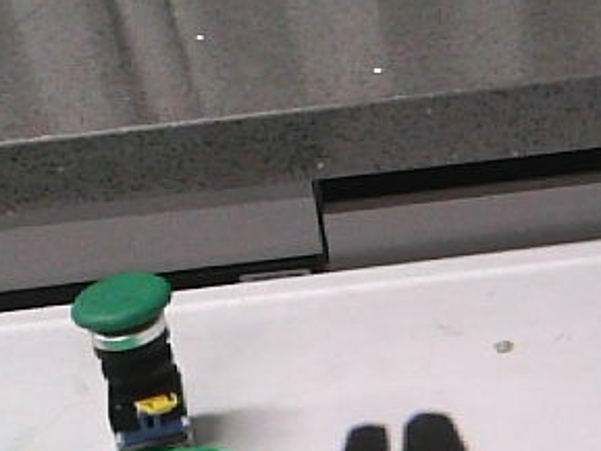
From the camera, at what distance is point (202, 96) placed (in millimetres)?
558

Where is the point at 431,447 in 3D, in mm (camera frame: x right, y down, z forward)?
(13, 22, 103)

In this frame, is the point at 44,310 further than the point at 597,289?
Yes

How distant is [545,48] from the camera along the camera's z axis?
547 mm

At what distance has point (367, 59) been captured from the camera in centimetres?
57.9

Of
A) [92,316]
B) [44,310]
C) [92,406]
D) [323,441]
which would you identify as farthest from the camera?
[44,310]

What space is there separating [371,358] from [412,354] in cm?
2.0

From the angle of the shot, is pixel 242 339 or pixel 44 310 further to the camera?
pixel 44 310

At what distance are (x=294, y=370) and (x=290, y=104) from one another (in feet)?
0.449

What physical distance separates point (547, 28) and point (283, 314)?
0.228m

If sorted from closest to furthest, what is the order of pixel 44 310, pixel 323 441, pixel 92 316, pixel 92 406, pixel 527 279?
1. pixel 92 316
2. pixel 323 441
3. pixel 92 406
4. pixel 527 279
5. pixel 44 310

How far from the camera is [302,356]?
0.492 meters

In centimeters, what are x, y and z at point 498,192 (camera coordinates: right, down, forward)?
(10.6, -1.8, 54.4)

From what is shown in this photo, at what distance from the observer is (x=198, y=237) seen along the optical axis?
1.857 ft

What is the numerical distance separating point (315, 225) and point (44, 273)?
0.151 meters

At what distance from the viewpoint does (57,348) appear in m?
0.538

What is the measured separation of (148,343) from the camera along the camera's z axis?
0.406 meters

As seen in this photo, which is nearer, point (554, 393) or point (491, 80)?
point (554, 393)

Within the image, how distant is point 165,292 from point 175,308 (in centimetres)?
14.4

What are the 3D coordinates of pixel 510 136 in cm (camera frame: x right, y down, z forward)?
(10.6, -4.5, 51.2)

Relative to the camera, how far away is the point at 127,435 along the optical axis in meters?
0.415

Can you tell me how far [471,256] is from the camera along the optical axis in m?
0.554

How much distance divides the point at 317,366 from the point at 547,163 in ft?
0.570
